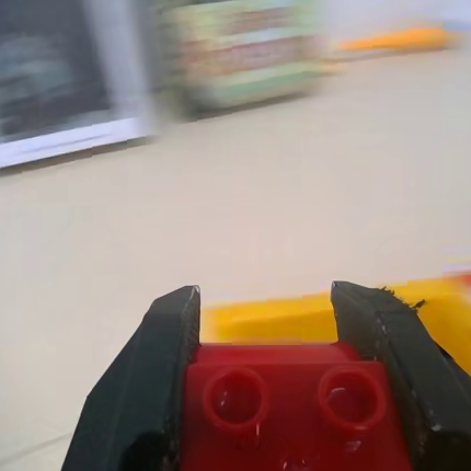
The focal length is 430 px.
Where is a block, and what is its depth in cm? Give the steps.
Position in the image: (289, 433)
Endpoints: (184, 432), (401, 432)
Apparent size = 401 - 184 = 217 px
Actual size ~ 3.2 cm
Distance = focal length * actual size / apparent size = 430 * 3.2 / 217 = 6.3 cm
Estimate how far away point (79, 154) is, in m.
0.445
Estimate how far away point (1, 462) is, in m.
0.220
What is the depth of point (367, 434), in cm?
6.3
